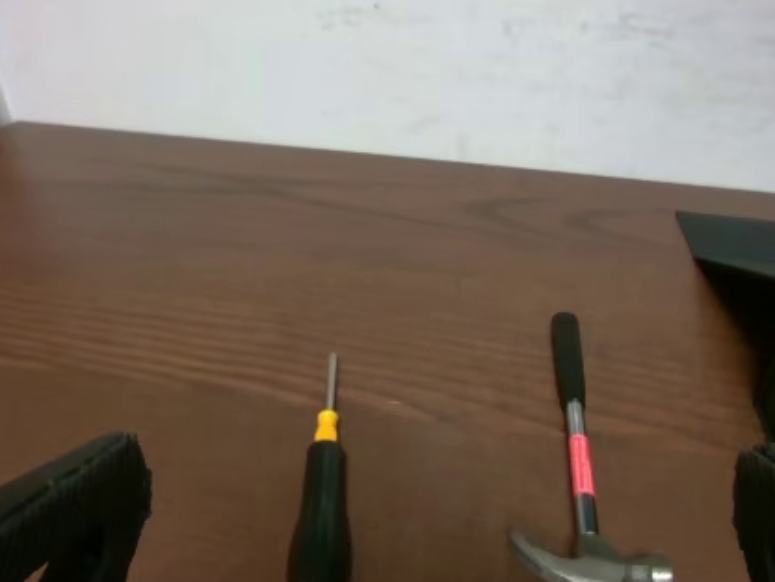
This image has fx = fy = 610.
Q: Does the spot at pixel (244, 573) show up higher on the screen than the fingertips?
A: no
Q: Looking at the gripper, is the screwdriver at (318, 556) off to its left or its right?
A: left
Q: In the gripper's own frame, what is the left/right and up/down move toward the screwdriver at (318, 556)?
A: 0.049 m to the left, 0.139 m down
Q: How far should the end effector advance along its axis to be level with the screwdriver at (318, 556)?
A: 0.091 m
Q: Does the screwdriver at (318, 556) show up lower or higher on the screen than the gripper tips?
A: lower
